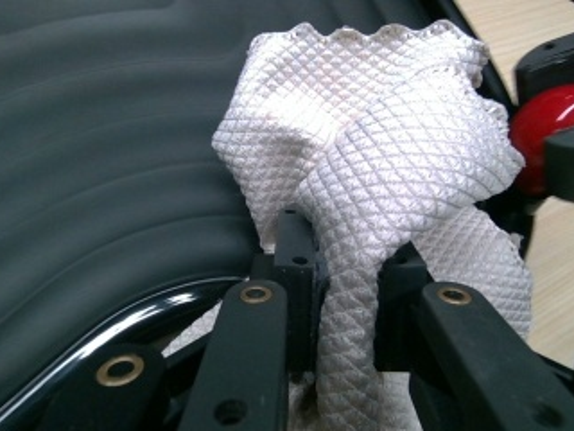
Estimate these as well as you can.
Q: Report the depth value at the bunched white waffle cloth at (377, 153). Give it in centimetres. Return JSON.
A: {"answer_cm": 8}
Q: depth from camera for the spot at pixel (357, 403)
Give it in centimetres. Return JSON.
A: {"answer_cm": 8}
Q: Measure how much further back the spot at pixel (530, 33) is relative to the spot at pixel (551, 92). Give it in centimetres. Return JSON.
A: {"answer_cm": 31}
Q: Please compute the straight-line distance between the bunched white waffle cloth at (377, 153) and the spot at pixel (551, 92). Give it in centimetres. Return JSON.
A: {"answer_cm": 7}
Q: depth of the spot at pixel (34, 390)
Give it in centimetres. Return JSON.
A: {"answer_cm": 9}
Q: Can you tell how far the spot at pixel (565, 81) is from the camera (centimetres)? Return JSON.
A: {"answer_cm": 12}
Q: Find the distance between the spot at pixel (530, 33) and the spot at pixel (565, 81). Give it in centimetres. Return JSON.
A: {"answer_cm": 39}
